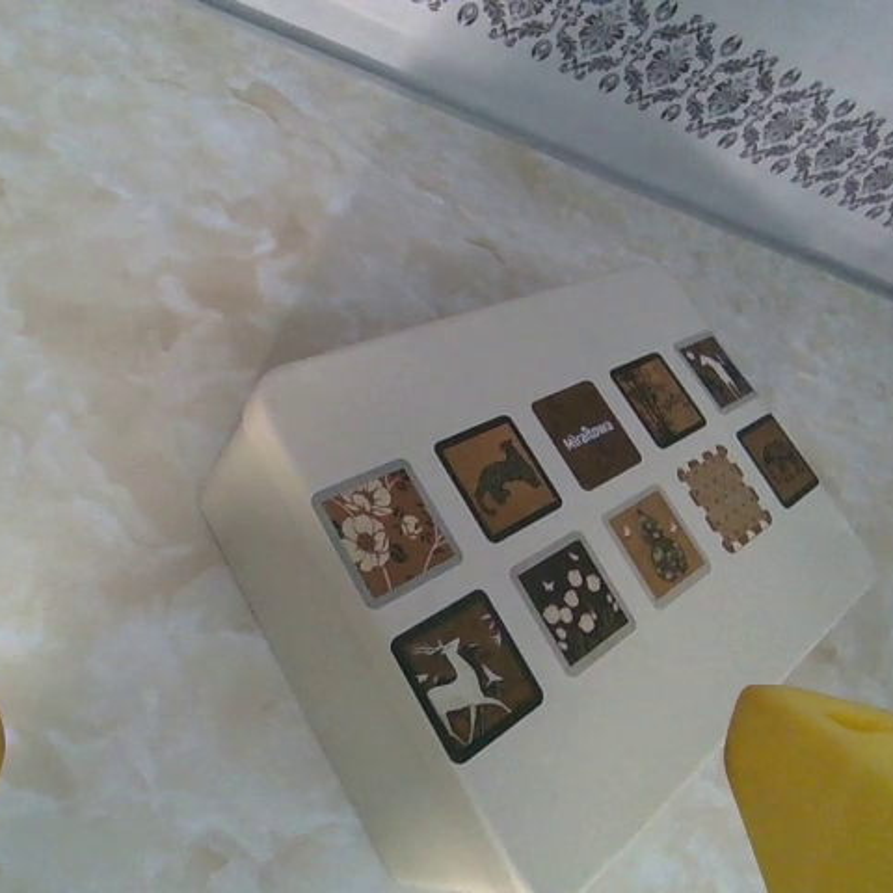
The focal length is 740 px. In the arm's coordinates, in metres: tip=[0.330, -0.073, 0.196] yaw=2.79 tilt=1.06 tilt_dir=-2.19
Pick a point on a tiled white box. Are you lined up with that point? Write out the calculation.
Tiled white box: pixel (538, 810)
Spot straight below the gripper: (114, 821)
Offset right in the image: about 0.103 m
Offset up in the image: about 0.001 m
Image right, in the arm's axes = (cos(yaw), sin(yaw)) = (cos(2.79), sin(2.79)) = (-0.939, 0.344)
Image up, in the arm's axes = (-sin(yaw), cos(yaw)) = (-0.344, -0.939)
Move = offset right * image right + offset up * image up = 0.103 * (-0.939, 0.344) + 0.001 * (-0.344, -0.939) = (-0.097, 0.034) m
Goal = tip + move = (0.330, -0.073) + (-0.097, 0.034) = (0.233, -0.039) m
Length of the move = sqrt((-0.097)^2 + 0.034^2) = 0.103 m
Lined up (within 0.02 m)? 0.103 >= 0.02, so no
